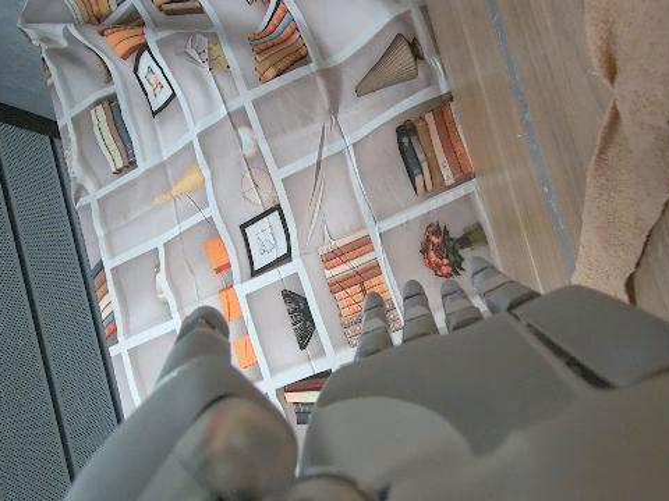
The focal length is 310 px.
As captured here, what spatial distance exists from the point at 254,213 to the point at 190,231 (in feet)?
0.483

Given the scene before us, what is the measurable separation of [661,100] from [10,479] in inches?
66.63

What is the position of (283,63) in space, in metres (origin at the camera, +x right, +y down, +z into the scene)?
(-0.096, -0.335, 0.629)

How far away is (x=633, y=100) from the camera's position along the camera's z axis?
0.405 feet

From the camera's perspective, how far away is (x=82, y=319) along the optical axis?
136.8 centimetres

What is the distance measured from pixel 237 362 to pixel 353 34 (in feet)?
2.085

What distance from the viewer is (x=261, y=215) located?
64.8 cm

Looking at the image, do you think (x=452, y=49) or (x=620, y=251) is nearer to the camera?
(x=620, y=251)

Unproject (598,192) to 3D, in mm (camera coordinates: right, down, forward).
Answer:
(161, -32, 174)

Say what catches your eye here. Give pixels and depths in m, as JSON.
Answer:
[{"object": "wrap", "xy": [639, 153], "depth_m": 0.133}]

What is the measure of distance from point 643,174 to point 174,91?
0.782 m

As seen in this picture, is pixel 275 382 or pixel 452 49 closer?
pixel 452 49

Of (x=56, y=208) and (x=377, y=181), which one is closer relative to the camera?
(x=377, y=181)

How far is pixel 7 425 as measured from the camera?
112.8 cm

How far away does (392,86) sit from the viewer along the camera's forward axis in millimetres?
567

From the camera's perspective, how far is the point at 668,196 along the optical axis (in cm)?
13.2

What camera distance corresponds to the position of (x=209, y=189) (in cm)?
66.9

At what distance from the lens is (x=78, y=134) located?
796mm
